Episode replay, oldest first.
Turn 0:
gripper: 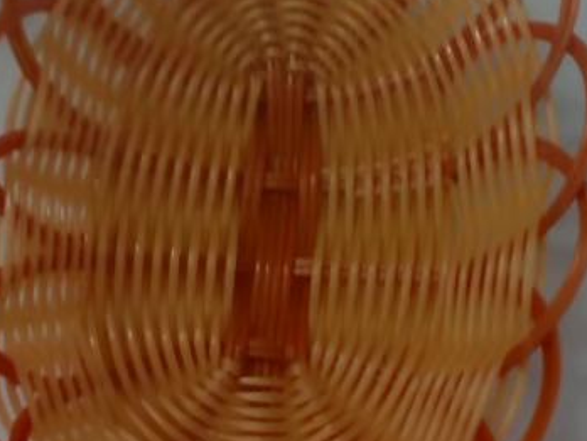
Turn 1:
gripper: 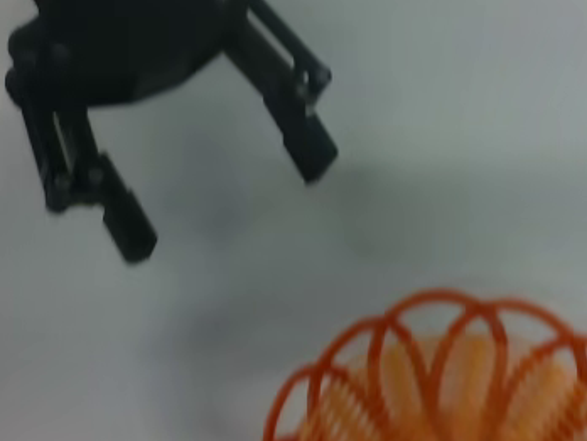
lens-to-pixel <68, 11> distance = 30 cm
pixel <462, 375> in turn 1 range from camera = 33 cm
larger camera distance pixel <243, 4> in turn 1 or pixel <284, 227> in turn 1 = Pixel <284, 227> in turn 1
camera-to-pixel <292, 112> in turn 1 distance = 31 cm
